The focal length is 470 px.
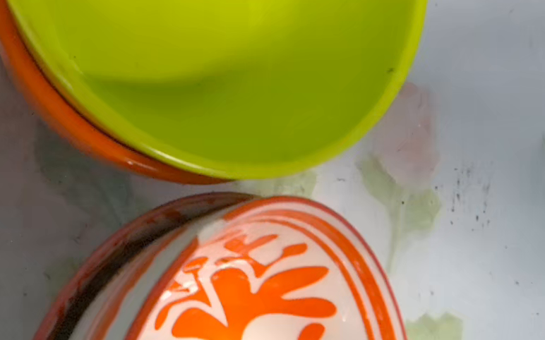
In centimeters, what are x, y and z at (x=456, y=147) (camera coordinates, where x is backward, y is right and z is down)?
(-28.5, 8.3, -1.1)

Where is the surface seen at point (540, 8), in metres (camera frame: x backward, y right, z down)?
(-0.345, 0.142, -0.088)

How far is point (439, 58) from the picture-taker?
28.4 cm

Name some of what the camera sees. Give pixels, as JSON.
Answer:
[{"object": "orange bowl", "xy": [22, 61]}]

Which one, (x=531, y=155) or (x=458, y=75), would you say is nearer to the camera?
(x=458, y=75)

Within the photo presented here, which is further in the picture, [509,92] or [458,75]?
[509,92]

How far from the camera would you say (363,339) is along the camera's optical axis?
0.156 m

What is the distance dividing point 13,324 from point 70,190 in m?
0.045

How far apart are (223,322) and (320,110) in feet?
0.199

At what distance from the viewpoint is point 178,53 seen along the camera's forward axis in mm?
145

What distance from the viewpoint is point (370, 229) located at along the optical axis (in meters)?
0.241

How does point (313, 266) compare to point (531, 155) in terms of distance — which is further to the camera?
point (531, 155)

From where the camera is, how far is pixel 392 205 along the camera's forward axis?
25.2cm

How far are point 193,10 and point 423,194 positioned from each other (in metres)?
0.158

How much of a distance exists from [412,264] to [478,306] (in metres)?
0.048

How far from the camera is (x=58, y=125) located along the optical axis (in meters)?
0.103

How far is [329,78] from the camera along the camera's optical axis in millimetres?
141

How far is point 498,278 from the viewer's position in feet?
0.961
